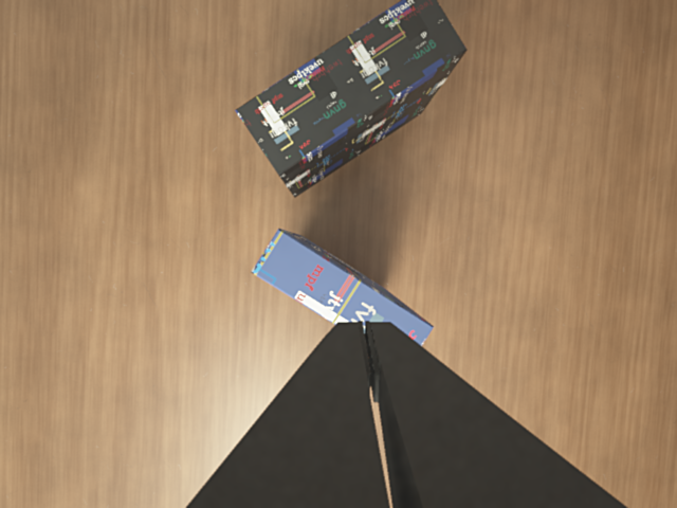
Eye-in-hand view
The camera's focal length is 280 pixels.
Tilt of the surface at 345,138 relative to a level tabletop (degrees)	90
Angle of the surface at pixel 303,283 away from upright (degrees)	90
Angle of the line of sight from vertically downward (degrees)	3
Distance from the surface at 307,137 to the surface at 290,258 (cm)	7.5
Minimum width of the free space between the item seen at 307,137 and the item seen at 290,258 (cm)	3.2
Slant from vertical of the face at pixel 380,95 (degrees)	90
